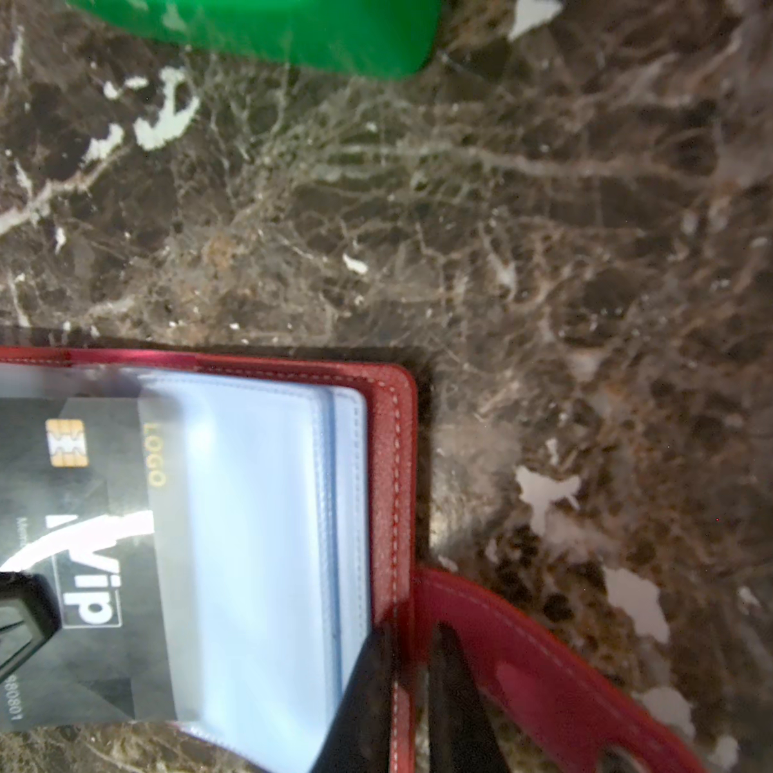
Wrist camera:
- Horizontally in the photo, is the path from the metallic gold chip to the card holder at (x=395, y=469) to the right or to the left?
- Right
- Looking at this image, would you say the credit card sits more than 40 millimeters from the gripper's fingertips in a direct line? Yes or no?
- Yes
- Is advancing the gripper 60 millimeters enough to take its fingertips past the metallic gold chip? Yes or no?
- Yes
